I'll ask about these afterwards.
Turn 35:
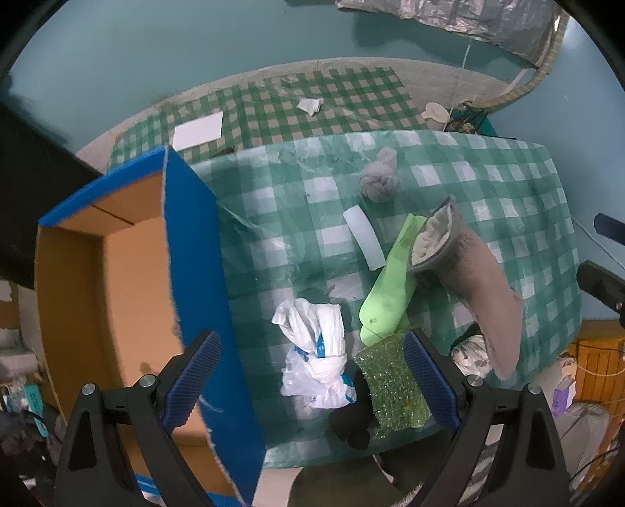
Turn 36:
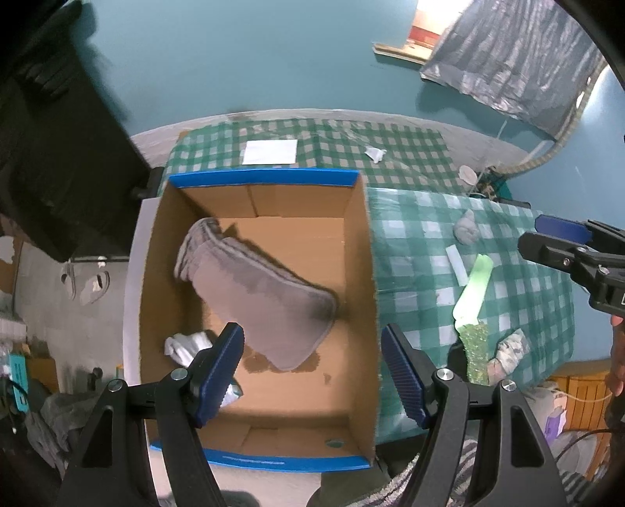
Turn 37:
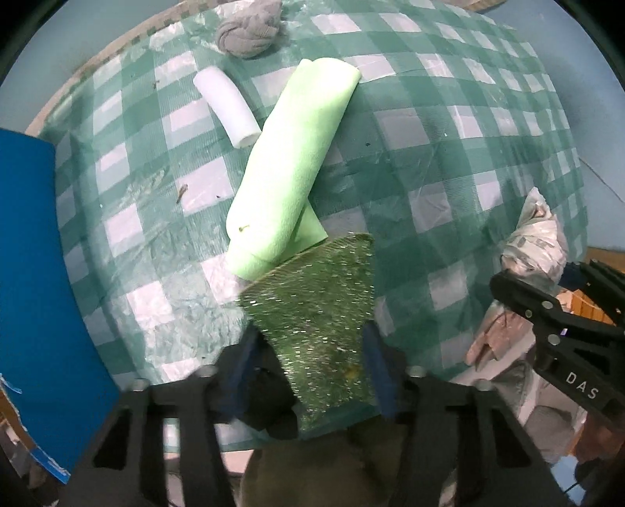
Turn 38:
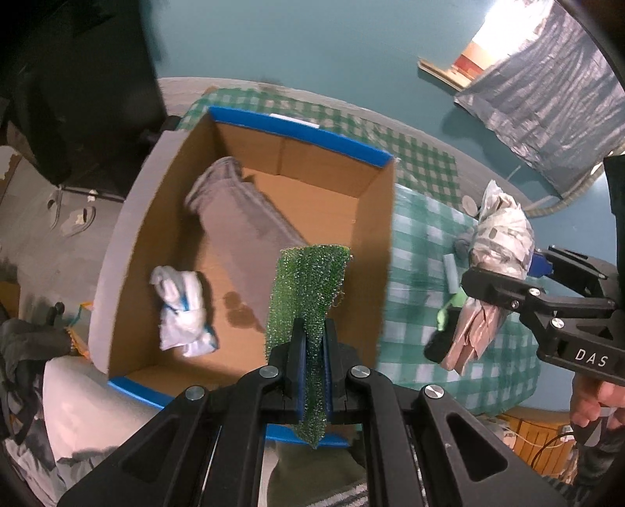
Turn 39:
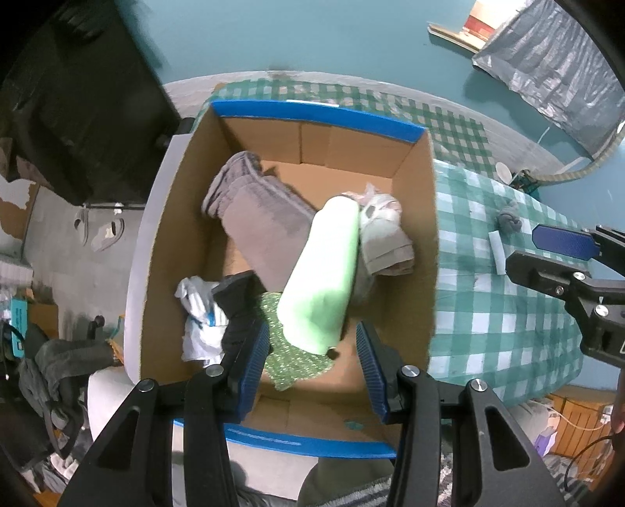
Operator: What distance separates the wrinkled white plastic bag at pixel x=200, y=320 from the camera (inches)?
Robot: 8.8 inches or so.
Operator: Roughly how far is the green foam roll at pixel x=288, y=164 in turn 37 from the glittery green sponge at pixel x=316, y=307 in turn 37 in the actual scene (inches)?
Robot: Around 2.9 inches, point to point.
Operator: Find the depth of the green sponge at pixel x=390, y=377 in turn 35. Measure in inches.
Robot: Roughly 7.3 inches from the viewpoint.
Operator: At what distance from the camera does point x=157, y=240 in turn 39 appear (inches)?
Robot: I'd say 6.6 inches.
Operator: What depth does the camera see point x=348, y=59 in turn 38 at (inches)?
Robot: Its depth is about 23.2 inches.
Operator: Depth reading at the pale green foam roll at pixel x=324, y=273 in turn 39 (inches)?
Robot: The camera is 8.7 inches from the pale green foam roll at pixel x=324, y=273 in turn 39.
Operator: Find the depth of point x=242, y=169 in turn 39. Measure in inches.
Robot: Point x=242, y=169 in turn 39 sits about 8.8 inches away.
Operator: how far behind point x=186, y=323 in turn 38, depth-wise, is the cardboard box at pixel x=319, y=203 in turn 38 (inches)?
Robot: 4.1 inches, approximately.
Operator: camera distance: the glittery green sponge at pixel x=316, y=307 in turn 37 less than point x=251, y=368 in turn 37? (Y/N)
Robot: N
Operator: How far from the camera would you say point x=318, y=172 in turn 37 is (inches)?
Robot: Looks like 5.3 inches.
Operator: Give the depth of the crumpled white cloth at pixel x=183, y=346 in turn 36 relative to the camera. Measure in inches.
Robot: It's 9.2 inches away.
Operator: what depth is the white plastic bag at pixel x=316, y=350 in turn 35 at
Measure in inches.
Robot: Estimated at 7.7 inches.
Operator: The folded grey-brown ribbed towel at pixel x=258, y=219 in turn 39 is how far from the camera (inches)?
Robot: Roughly 8.5 inches.
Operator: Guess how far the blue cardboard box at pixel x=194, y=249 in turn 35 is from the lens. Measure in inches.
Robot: It's roughly 6.8 inches from the lens.
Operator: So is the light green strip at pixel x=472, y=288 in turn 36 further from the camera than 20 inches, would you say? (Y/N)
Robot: N
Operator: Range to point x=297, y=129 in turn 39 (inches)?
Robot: That's 9.0 inches.
